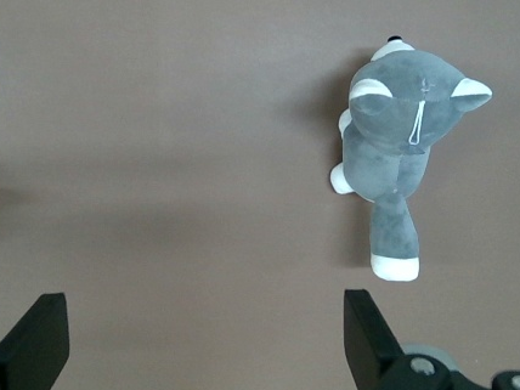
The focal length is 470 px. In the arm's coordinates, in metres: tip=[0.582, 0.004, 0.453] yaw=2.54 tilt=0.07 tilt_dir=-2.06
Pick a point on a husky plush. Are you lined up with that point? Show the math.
Husky plush: at (408, 96)
Going straight down, the gripper lands at: (229, 159)
Error right in the image ≈ 0.179 m
Error up in the image ≈ 0.077 m
Image right, in the arm's axes = (cos(yaw), sin(yaw)) = (cos(2.54), sin(2.54)) = (-0.824, 0.566)
Image up, in the arm's axes = (-sin(yaw), cos(yaw)) = (-0.566, -0.824)
Move = error right × image right + error up × image up = 0.179 × (-0.824, 0.566) + 0.077 × (-0.566, -0.824) = (-0.191, 0.038) m
Goal = tip + move = (0.582, 0.004) + (-0.191, 0.038) = (0.391, 0.042) m
Distance to move = √((-0.191)² + 0.038²) = 0.195 m
Lined up (within 0.02 m)? 0.195 ≥ 0.02, so no
